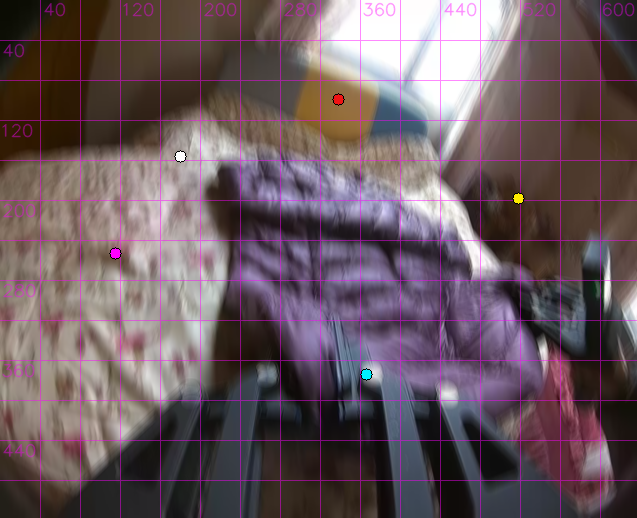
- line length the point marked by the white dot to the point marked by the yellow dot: 241.5 centimetres
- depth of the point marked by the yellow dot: 159.2 centimetres
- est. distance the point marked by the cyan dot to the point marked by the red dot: 116.7 centimetres
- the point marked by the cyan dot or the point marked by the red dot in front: The point marked by the cyan dot
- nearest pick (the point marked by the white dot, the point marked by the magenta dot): The point marked by the magenta dot
